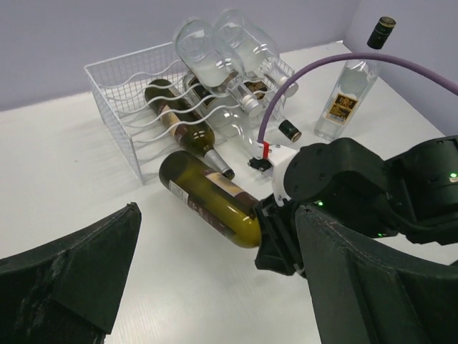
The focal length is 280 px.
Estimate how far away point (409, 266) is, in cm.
6.7
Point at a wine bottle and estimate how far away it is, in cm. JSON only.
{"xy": [215, 198], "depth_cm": 42.1}
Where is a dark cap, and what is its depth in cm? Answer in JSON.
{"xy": [385, 25], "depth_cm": 47.2}
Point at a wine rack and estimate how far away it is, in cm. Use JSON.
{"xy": [119, 79], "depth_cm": 61.6}
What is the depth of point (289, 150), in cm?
35.8
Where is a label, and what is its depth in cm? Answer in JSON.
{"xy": [339, 114], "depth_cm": 61.5}
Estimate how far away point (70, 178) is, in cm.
56.2
